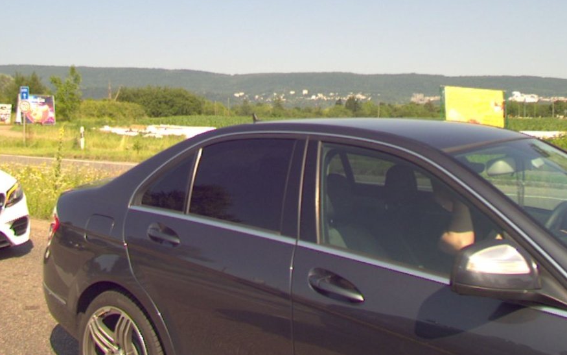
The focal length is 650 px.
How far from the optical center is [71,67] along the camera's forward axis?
225 feet

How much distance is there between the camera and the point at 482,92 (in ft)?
85.0

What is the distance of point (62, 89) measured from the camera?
6899cm

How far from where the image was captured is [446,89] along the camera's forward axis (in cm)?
2502

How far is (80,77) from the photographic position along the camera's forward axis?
69.6 m

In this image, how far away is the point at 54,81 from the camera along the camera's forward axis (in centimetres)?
6625

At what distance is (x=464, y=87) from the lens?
25.5 meters

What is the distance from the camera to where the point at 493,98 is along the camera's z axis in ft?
86.0
